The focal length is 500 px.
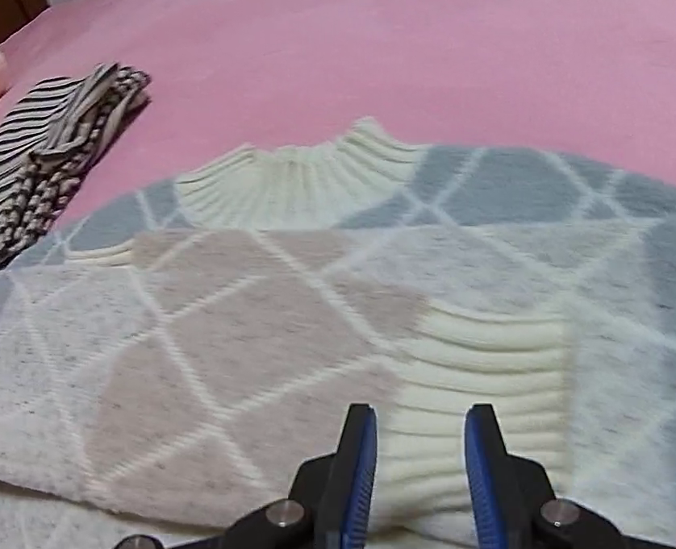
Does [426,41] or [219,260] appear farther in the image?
[426,41]

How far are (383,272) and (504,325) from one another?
67 millimetres

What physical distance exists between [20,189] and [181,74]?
0.760ft

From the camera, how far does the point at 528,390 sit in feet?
0.554

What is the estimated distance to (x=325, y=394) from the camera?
0.194 m

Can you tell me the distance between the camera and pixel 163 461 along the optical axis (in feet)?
0.619

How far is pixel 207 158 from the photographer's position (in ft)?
1.200

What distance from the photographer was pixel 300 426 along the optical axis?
0.185m

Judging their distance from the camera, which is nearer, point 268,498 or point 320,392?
point 268,498

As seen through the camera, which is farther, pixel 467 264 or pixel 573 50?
pixel 573 50

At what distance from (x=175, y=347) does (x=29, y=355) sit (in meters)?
0.119

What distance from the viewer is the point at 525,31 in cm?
36.2

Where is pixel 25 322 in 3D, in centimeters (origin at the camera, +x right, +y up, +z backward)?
(-20.6, -2.9, -27.5)

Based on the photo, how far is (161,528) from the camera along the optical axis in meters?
0.184

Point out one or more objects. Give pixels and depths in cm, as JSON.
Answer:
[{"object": "pink bed", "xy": [579, 17], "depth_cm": 36.0}, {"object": "folded striped garment", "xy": [39, 178], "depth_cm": 39.7}]

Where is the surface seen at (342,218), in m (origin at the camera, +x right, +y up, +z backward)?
(0.002, 0.030, -0.270)

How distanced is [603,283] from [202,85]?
0.429 metres

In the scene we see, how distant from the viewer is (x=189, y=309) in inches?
9.61
